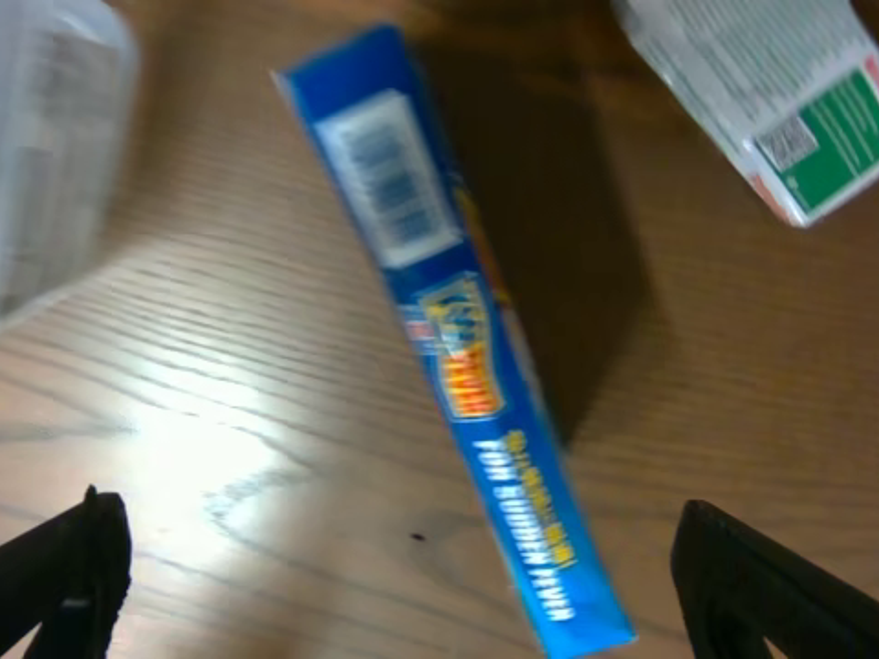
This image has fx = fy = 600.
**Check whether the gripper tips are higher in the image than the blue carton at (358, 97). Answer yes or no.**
no

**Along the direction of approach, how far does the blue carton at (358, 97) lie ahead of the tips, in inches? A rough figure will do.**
2

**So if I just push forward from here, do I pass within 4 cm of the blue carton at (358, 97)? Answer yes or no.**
no

